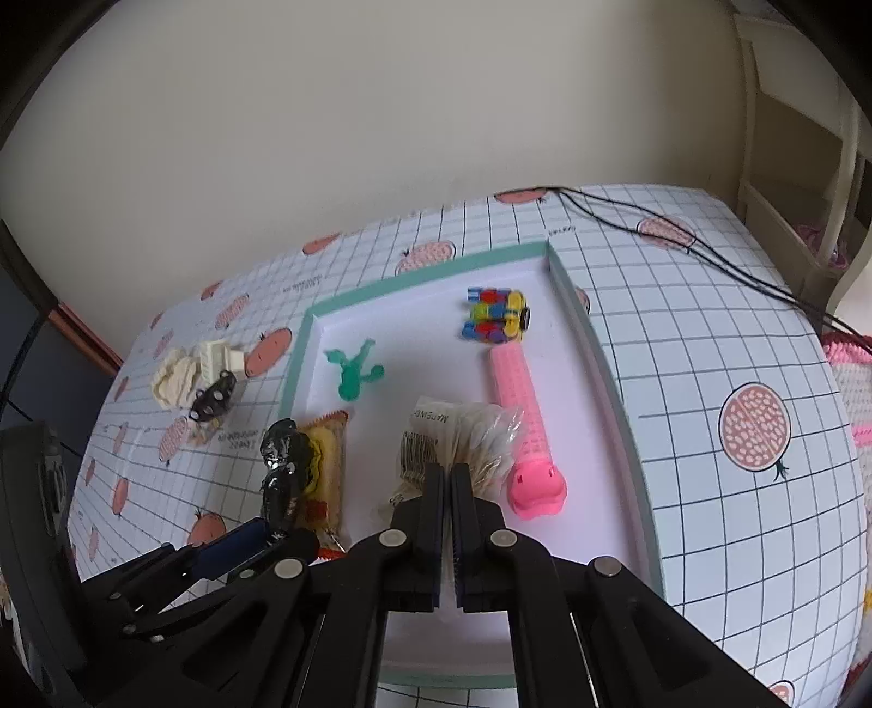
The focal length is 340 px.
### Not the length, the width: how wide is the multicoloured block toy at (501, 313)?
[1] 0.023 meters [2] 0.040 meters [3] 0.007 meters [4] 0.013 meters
2

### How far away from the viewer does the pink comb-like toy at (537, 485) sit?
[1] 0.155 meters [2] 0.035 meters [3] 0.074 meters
1

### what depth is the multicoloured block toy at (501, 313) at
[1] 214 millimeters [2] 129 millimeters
1

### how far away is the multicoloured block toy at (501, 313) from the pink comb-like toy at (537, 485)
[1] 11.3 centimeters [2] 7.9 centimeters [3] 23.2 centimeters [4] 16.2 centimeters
1

